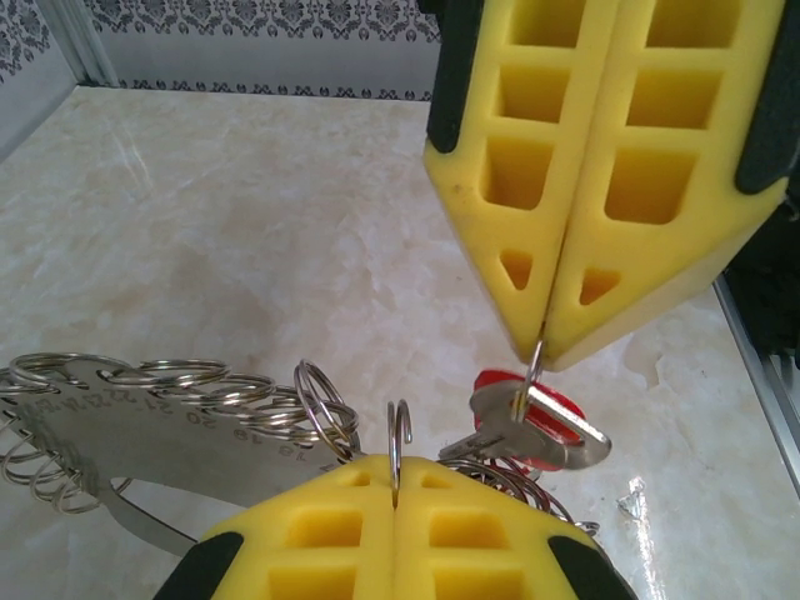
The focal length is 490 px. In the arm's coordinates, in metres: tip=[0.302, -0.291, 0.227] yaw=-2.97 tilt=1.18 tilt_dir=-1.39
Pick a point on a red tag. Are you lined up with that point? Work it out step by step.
Red tag: at (540, 421)
Spot straight below the gripper: below the picture
Gap right in the picture: about 0.031 m
Gap up in the picture: about 0.015 m
Picture right, in the arm's axes = (cos(yaw), sin(yaw)) = (cos(-2.97), sin(-2.97)) = (-0.985, -0.171)
Picture up, in the arm's axes = (-sin(yaw), cos(yaw)) = (0.171, -0.985)
Move = gap right * picture right + gap up * picture up = 0.031 * (-0.985, -0.171) + 0.015 * (0.171, -0.985) = (-0.028, -0.020) m
Target = tip + move = (0.302, -0.291) + (-0.028, -0.020) = (0.274, -0.311) m
Distance to move = sqrt((-0.028)^2 + (-0.020)^2) = 0.034 m
Lined up (within 0.02 m)? 0.034 >= 0.02, so no
